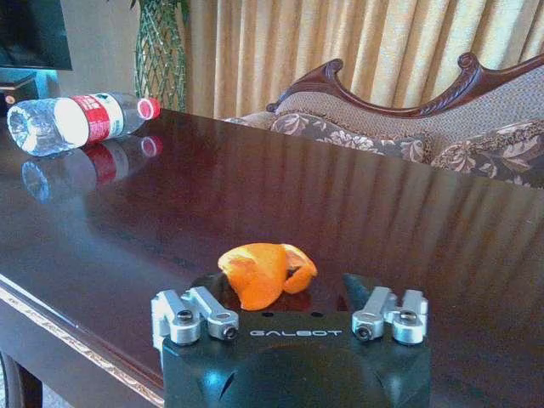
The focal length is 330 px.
Say which is nearer to the lens: the bottle located at (81,121) or the curled orange scrap located at (265,272).
Options: the bottle | the curled orange scrap
the curled orange scrap
Report the depth value at the point at (104,246).
Options: 15.5 centimeters | 25.4 centimeters | 9.5 centimeters | 5.8 centimeters
25.4 centimeters
Give the depth of the point at (523,277) relative to the camera.
Options: 89.1 centimeters | 47.6 centimeters | 13.6 centimeters | 25.4 centimeters
25.4 centimeters
